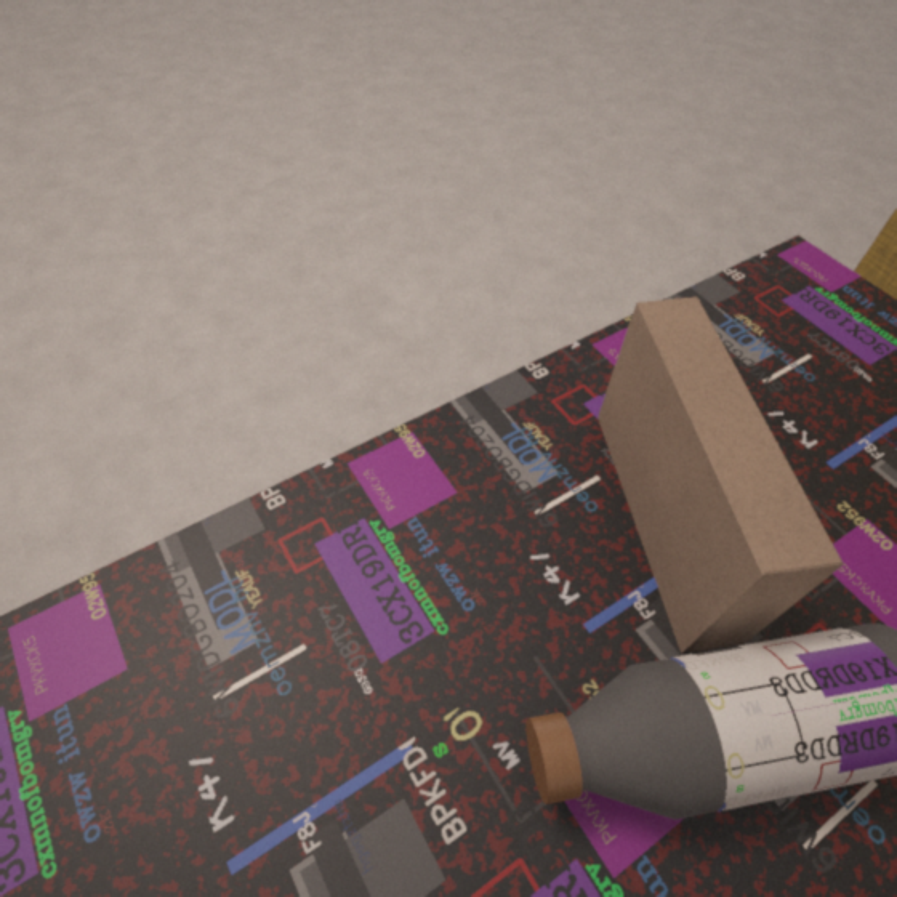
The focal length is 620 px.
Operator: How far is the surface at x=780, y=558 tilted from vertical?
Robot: 90°
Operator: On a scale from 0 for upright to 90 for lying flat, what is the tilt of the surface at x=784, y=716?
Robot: 81°
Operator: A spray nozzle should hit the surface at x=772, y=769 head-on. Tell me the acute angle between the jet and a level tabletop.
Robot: 45°
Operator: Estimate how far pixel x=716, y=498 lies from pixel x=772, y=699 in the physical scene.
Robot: 7.5 centimetres
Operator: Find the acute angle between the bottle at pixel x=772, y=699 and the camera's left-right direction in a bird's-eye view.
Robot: 10°
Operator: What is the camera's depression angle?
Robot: 55°
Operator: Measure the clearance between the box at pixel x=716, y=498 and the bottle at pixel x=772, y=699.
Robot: 0.7 centimetres
